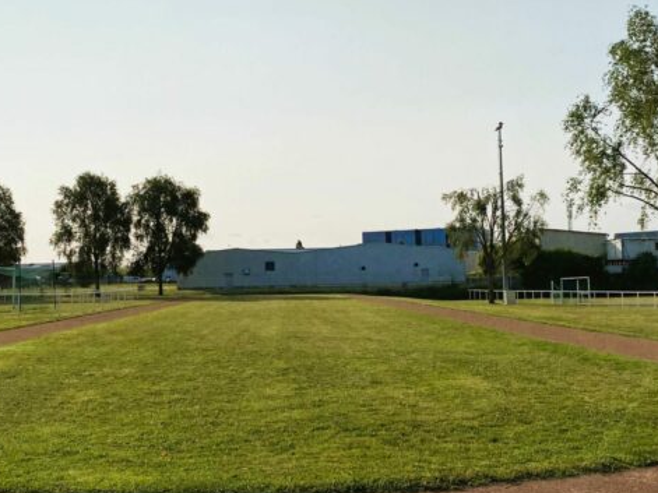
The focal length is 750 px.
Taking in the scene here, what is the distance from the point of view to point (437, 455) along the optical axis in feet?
26.4

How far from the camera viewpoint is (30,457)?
8161mm

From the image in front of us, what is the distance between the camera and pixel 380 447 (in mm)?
8443

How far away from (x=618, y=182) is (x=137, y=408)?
26.0 meters

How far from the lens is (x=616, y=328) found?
81.8 feet

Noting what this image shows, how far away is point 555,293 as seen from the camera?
6319 cm

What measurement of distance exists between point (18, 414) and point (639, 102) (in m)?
27.6

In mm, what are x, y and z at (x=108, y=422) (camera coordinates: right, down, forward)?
(-2900, 2311, 9988)

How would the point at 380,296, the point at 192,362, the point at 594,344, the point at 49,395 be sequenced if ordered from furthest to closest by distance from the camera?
1. the point at 380,296
2. the point at 594,344
3. the point at 192,362
4. the point at 49,395

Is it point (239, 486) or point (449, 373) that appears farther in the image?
point (449, 373)

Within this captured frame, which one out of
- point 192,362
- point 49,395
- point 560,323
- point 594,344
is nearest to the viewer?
point 49,395

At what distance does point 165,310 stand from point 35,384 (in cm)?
3088

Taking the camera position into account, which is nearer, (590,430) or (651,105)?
(590,430)

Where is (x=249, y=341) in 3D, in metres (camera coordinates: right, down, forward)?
(-2.26, 2.69, 21.45)

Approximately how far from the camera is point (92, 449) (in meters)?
8.54

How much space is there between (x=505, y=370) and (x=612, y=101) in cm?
2072

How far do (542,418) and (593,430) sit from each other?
0.89 m

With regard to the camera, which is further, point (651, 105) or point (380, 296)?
point (380, 296)

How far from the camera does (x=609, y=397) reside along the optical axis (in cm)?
1153

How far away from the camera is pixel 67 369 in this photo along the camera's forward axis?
1553 centimetres

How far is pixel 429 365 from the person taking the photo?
1567cm

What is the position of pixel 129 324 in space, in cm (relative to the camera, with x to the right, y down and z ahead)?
(-795, 310, 3009)

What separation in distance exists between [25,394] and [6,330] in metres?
16.6
